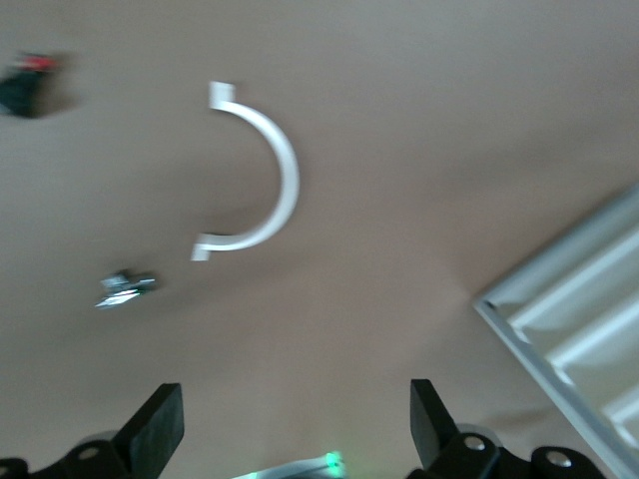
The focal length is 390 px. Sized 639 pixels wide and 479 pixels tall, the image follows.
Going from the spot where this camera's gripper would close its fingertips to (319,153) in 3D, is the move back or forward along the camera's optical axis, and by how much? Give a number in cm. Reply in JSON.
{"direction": "forward", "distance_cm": 26.5}

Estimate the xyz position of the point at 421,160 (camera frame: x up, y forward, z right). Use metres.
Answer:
(0.096, 0.443, 0.114)

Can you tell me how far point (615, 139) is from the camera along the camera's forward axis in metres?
0.455

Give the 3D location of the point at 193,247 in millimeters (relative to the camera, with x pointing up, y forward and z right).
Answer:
(-5, 457, -153)

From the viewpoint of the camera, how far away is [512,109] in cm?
43.1

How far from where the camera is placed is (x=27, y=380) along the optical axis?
19.86 inches

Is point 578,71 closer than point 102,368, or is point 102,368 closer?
point 578,71

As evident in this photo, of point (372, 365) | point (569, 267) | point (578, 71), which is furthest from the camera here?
point (372, 365)

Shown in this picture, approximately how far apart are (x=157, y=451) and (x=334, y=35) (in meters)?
0.386

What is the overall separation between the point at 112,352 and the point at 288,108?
383 millimetres

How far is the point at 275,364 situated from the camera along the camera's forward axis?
53.3cm

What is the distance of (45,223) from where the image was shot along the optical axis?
429mm

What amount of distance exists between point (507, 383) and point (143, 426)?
59.9 cm

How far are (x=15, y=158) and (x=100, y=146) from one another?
88mm

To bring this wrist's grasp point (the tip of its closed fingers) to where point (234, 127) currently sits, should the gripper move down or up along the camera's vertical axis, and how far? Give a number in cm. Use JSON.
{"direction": "up", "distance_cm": 18.6}

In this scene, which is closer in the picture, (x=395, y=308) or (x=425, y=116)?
(x=425, y=116)

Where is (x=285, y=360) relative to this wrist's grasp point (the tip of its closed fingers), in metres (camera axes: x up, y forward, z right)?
(-0.099, 0.367, -0.041)

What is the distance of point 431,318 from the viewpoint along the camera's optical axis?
528 millimetres

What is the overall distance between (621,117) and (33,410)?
0.833 meters

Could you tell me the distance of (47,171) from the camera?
0.409 meters

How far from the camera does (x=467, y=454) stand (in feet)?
0.326

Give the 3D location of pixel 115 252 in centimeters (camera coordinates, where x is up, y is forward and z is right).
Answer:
(-1.1, 45.0, -24.3)

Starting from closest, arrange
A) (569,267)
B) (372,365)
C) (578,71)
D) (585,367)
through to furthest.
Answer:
(585,367)
(578,71)
(569,267)
(372,365)

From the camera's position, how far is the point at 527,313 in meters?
0.432

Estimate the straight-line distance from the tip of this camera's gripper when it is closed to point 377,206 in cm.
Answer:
32.3

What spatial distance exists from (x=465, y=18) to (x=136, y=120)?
354 millimetres

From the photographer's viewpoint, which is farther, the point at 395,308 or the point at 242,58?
the point at 395,308
